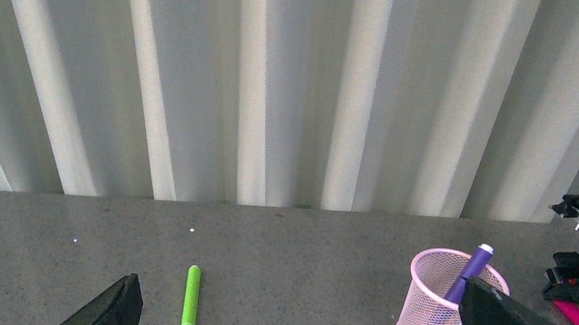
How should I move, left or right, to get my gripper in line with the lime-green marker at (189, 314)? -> Pretty sure it's left.
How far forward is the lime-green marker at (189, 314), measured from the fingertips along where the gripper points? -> 25.0 cm forward.
